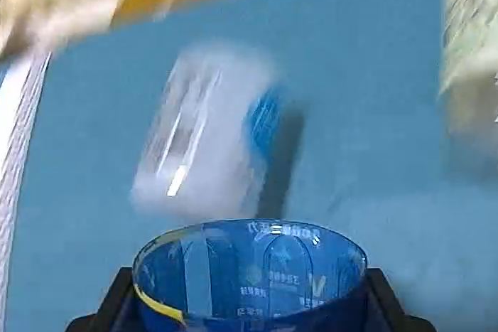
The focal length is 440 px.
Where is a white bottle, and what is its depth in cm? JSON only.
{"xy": [204, 163], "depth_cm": 18.7}
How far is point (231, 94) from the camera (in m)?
0.20
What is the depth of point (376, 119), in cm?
22.5
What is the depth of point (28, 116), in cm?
33.6
